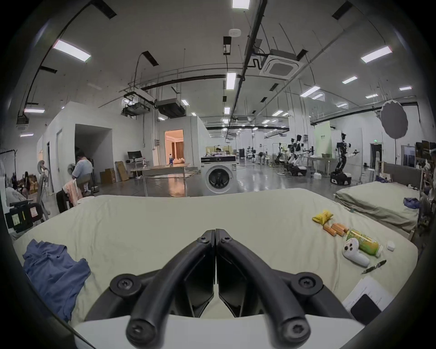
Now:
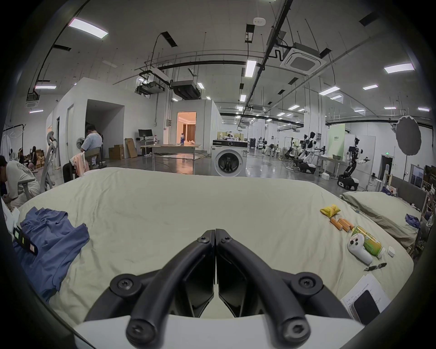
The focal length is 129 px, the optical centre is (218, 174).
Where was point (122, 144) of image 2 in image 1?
[113, 168]
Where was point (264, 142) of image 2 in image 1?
[253, 151]
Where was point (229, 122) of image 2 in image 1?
[216, 135]
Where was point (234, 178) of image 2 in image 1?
[225, 196]
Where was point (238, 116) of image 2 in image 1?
[225, 128]
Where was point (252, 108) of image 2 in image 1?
[237, 119]
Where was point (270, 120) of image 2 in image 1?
[256, 128]
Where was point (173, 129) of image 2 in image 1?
[161, 148]
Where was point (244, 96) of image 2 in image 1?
[228, 108]
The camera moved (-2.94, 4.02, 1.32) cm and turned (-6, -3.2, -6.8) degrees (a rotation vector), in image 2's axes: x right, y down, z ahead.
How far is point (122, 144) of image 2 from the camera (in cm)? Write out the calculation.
Same point in image 1: (113, 168)
Lens distortion: too large to triangulate
Depth ≈ 439.6 cm
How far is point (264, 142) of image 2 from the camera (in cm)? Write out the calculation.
Same point in image 1: (253, 151)
Lens distortion: small
Corrected for the turn = (253, 151) rotated by (6, 3.2, 6.8) degrees = (265, 141)
Disparity in x = 265 - 264 = 1 px, too small to triangulate
Depth ≈ 714.4 cm
